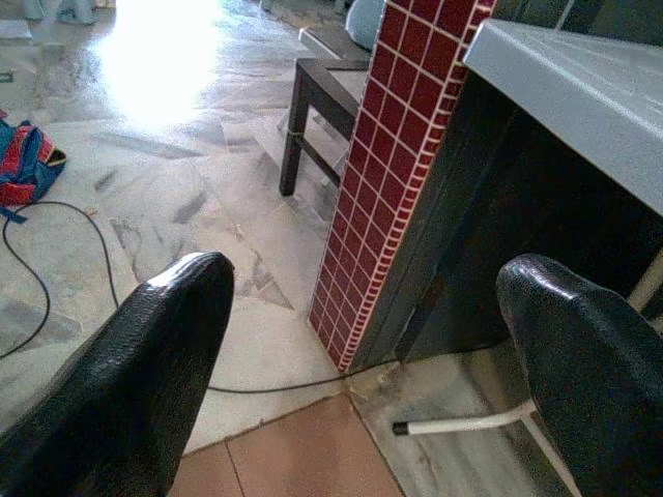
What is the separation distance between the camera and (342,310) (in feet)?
2.625

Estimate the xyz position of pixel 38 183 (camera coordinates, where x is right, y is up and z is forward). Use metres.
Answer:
(-0.725, 0.146, 1.043)

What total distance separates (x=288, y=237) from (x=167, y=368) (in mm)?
1062

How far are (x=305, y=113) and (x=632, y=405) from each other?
1.084m

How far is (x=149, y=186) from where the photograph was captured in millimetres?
1167

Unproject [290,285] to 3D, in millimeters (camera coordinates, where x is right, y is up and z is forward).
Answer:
(-98, -101, 1009)

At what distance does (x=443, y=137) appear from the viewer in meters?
0.511

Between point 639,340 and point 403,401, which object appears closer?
point 639,340

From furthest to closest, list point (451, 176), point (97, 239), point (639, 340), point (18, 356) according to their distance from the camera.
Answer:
point (97, 239) → point (18, 356) → point (451, 176) → point (639, 340)

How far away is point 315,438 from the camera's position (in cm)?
77.6

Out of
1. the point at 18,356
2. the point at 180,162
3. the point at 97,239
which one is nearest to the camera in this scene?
the point at 18,356

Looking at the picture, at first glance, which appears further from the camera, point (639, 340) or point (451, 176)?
point (451, 176)

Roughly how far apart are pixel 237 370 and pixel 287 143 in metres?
0.617

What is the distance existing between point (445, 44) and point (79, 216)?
3.141 feet

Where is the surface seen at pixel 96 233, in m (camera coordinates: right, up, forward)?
(-0.562, 0.022, 1.009)

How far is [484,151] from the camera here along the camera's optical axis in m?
0.550

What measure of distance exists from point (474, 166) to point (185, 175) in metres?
0.917

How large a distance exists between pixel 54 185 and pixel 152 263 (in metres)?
0.385

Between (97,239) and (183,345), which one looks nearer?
(183,345)

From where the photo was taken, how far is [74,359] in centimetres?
5.9

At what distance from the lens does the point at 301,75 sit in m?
1.017

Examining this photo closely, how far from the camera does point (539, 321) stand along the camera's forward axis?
0.277ft

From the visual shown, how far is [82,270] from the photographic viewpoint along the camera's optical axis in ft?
3.042
